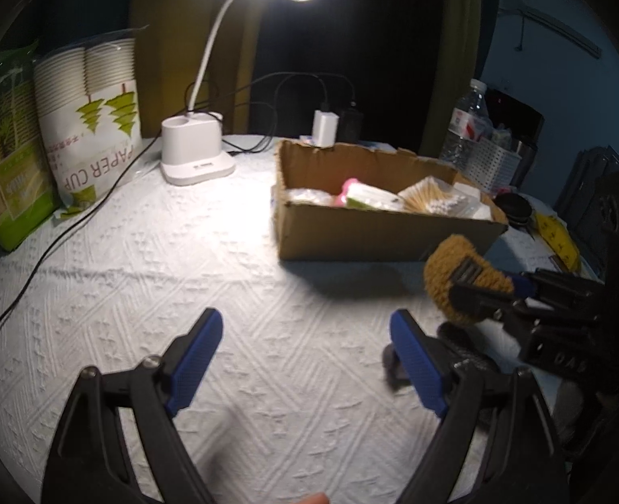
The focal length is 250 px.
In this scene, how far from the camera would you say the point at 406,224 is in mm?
190

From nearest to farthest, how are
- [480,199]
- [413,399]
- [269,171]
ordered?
[413,399] < [480,199] < [269,171]

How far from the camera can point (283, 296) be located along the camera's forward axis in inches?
7.49

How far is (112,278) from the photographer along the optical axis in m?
0.16

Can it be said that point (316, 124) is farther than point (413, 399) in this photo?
Yes

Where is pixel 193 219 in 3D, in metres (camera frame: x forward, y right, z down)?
(0.237, -0.121, -0.034)

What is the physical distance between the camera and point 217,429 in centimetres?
10.9

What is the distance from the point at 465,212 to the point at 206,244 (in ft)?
0.91

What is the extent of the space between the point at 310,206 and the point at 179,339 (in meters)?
0.12

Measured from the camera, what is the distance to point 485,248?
9.59 inches

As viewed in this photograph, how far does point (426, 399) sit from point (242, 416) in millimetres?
105

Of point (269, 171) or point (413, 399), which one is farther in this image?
point (269, 171)

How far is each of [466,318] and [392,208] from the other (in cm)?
10.1

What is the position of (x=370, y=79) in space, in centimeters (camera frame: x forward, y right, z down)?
(70.1, 22.1, -61.0)

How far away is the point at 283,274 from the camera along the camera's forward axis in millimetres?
206

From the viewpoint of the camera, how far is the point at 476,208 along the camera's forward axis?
9.38 inches

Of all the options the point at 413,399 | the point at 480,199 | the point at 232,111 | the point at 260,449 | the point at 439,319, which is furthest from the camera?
the point at 232,111

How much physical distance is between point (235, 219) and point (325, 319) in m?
0.14

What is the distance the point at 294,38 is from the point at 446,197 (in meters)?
0.68

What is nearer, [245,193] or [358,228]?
[358,228]

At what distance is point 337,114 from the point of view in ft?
1.16

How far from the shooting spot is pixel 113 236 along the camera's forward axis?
19.6 cm

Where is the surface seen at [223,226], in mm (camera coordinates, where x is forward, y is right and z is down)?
(236, -86, -25)
